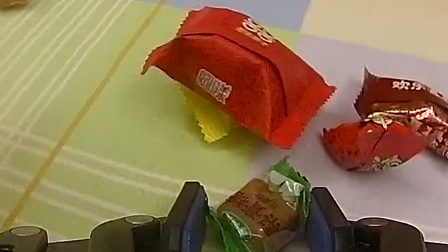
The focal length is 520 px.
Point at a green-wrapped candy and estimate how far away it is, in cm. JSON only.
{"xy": [259, 220], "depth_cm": 14.2}
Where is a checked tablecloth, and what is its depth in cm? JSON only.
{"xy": [431, 5], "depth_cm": 28.8}
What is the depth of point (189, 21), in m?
0.198
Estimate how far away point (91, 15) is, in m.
0.252
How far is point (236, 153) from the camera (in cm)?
19.6
